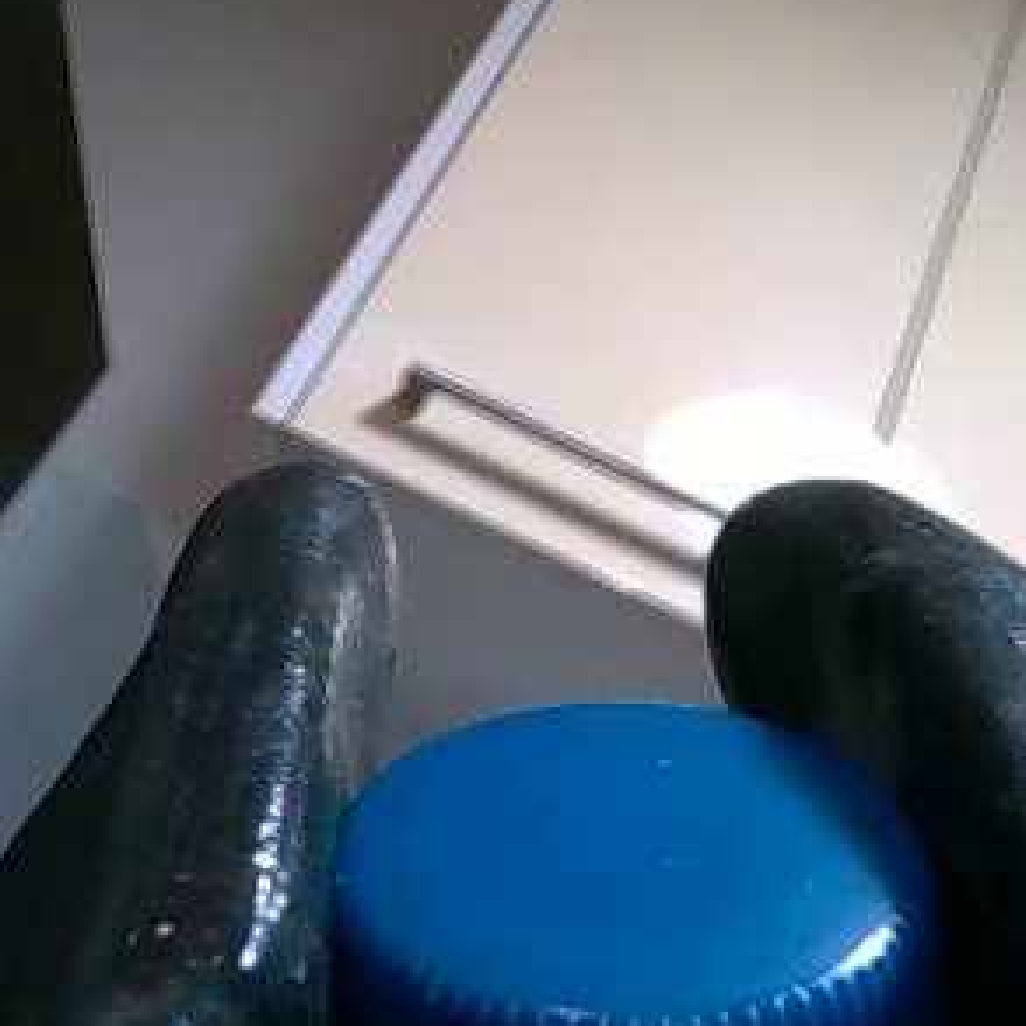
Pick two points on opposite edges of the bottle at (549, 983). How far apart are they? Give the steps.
True size ≈ 2.6 cm
Endpoints: (337, 983), (933, 983)
Apparent size = 933 − 337 = 596 px
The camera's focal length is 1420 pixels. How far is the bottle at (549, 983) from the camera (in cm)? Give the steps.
Distance = focal length × true size / apparent size = 1420 × 2.6 / 596 = 6.2 cm
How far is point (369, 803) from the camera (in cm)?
7.0
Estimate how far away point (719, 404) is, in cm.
74.9
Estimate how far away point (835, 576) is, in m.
0.083
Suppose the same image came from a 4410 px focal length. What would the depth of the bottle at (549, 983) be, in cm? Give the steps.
Distance = focal length × true size / apparent size = 4410 × 2.6 / 596 = 19.2 cm
